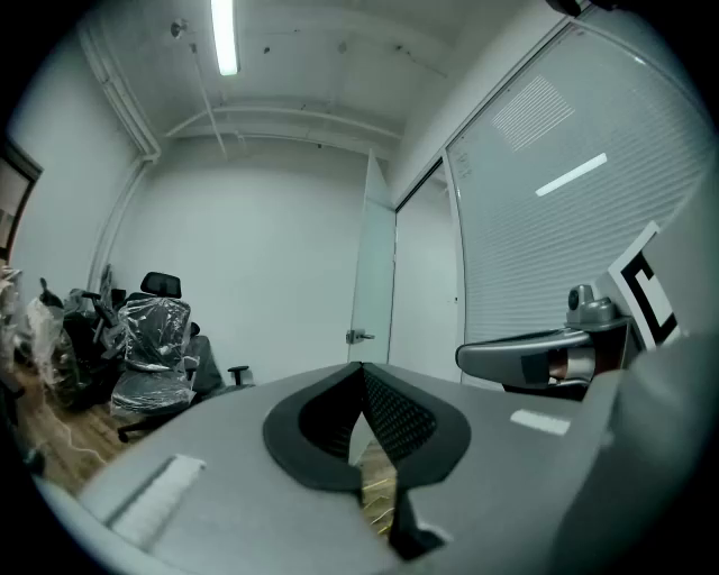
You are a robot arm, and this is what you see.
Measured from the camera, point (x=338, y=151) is 2.087 metres away.
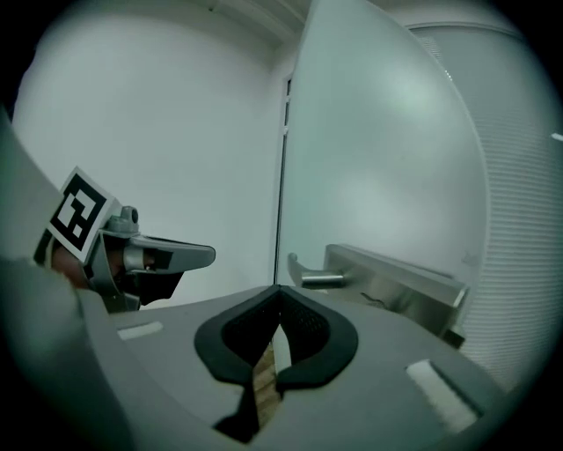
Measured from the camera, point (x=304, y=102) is 0.746 metres away.
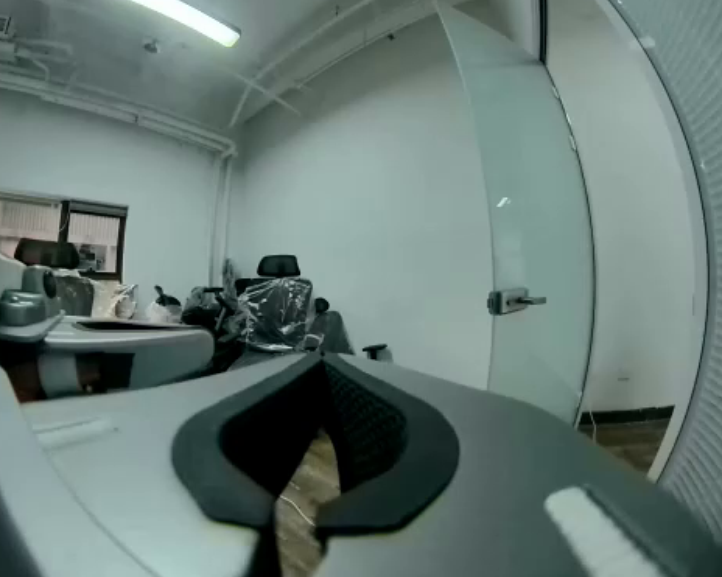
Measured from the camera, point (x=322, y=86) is 1.967 metres away.
